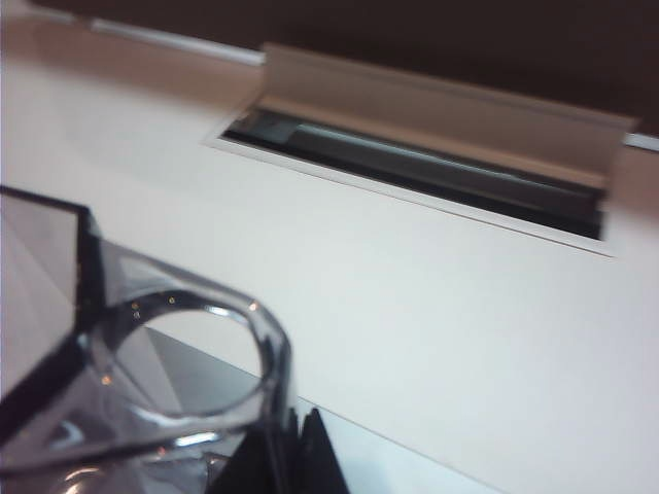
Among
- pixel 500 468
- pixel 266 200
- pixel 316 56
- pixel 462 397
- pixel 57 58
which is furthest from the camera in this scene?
pixel 57 58

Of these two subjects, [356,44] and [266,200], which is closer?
[266,200]

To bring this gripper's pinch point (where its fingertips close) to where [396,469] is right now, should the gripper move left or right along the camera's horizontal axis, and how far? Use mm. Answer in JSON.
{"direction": "right", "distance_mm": 43}

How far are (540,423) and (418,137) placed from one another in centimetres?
29.3

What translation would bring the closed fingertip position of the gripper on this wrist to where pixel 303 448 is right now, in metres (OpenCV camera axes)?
(0.003, -0.001, -0.012)

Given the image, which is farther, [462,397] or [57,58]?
[57,58]

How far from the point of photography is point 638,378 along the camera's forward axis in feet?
1.00

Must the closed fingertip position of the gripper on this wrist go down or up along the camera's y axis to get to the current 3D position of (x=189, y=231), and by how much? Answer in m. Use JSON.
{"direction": "up", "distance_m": 0.050}

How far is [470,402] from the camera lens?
29.6cm

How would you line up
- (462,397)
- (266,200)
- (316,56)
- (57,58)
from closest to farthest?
1. (462,397)
2. (266,200)
3. (316,56)
4. (57,58)

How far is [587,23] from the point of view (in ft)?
1.23

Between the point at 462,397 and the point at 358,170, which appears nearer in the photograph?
the point at 462,397

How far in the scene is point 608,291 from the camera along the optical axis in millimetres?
348

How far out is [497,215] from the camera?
40.3 centimetres

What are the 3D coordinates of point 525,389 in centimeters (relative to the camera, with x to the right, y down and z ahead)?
(12.2, 9.2, 30.1)

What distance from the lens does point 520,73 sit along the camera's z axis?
43.1 cm

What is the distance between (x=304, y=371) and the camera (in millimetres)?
312

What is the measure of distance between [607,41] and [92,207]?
45.9 cm

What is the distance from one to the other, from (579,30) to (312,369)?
34.3 centimetres

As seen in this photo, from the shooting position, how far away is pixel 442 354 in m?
0.32

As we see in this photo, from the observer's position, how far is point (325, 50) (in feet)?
1.67

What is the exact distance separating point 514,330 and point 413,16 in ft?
0.98

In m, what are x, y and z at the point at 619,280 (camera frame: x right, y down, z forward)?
(0.214, 0.026, 0.355)

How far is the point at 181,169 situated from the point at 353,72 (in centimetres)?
19.7

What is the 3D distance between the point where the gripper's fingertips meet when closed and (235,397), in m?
0.20

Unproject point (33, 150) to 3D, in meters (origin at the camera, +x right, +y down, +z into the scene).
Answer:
(-0.309, -0.097, 0.481)

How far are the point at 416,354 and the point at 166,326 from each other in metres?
0.17
